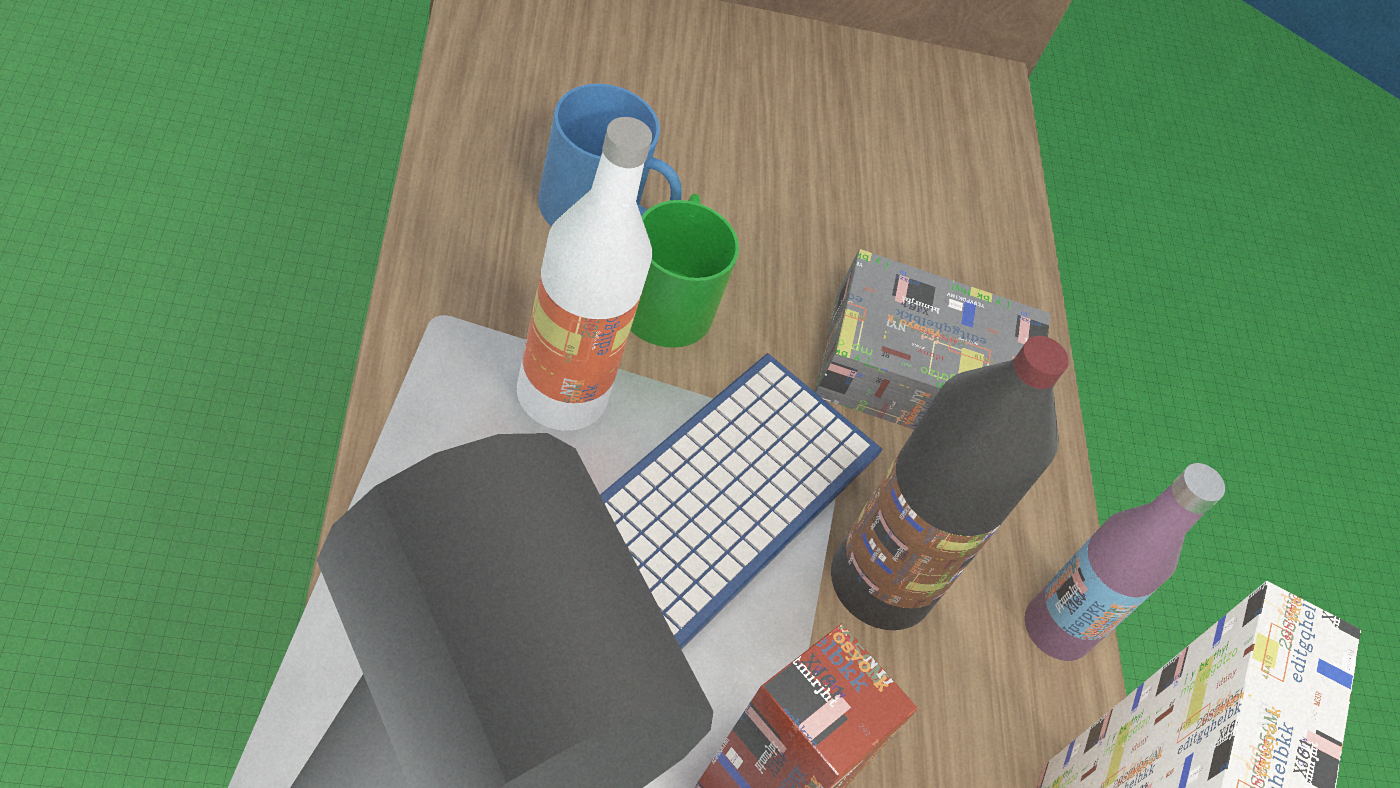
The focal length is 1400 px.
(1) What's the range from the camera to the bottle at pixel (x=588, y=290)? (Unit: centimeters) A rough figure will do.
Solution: about 99 centimetres
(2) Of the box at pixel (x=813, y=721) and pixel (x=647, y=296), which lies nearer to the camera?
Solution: the box at pixel (x=813, y=721)
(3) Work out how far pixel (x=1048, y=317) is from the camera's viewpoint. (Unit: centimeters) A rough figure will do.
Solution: about 124 centimetres
